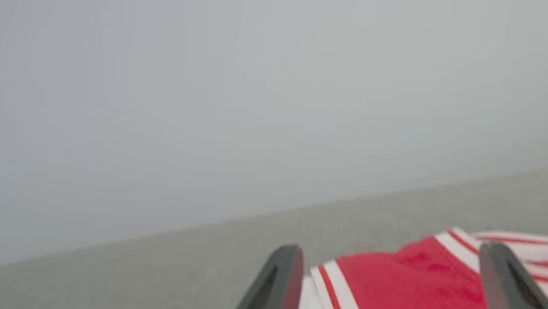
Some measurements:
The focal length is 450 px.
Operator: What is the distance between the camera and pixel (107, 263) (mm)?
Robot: 363 millimetres, roughly.
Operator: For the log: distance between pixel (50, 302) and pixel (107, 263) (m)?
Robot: Straight line: 0.042 metres.
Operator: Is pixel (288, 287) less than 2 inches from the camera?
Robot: no
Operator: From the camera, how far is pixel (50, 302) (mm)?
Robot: Close to 338 millimetres.
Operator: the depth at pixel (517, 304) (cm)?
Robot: 7.5 centimetres.
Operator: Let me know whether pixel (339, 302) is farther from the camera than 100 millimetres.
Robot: yes
